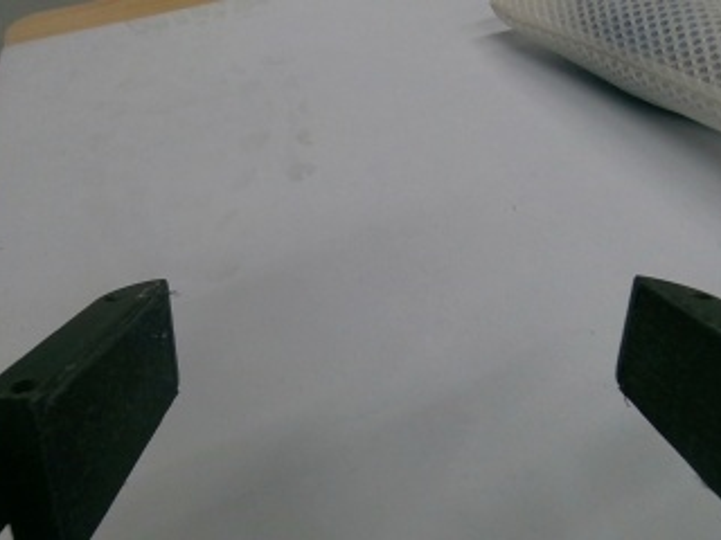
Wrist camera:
Of pixel (176, 196) and pixel (116, 325), the one nearer the lens is pixel (116, 325).
Pixel (116, 325) and pixel (3, 257) sit about 5.3 inches from each other.
In terms of distance to the camera, between pixel (3, 257) and pixel (318, 118) the larger belongs to pixel (318, 118).
The depth of pixel (316, 426) is 5.2 inches.
When pixel (357, 50) and pixel (350, 253) are compared by camera distance, the farther is pixel (357, 50).
The 3D distance between pixel (350, 253) and pixel (318, 118) comes to 3.2 inches.
